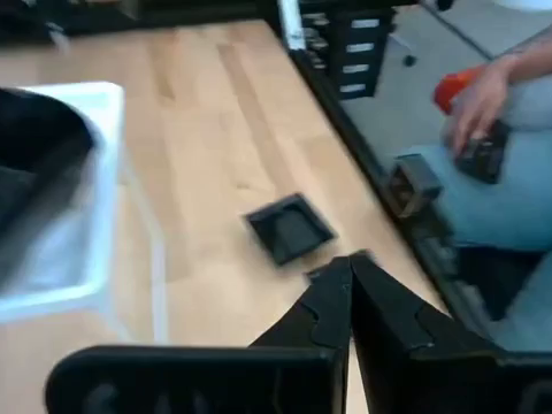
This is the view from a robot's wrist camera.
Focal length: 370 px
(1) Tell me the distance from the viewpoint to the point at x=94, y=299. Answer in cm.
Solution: The point at x=94, y=299 sits about 15.0cm away.
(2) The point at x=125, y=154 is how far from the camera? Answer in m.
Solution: About 0.413m from the camera.
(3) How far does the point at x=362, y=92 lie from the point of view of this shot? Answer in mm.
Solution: The point at x=362, y=92 sits about 767mm away.
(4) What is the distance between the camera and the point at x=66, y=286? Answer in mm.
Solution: Approximately 151mm.
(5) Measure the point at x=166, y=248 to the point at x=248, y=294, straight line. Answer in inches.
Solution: Around 3.4in, point to point.
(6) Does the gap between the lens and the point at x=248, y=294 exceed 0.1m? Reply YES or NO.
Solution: YES.
